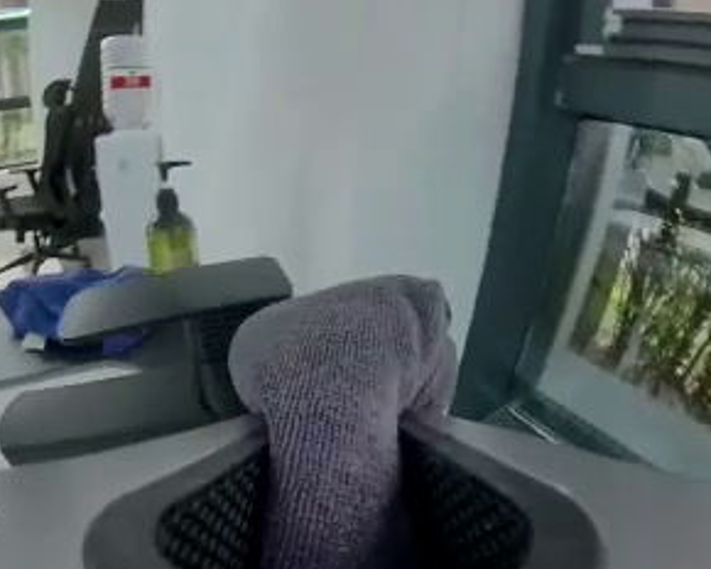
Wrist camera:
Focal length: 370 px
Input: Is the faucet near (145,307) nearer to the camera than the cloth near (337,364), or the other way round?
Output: cloth
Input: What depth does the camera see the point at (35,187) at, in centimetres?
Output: 176.8
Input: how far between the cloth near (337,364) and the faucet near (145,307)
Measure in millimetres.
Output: 87
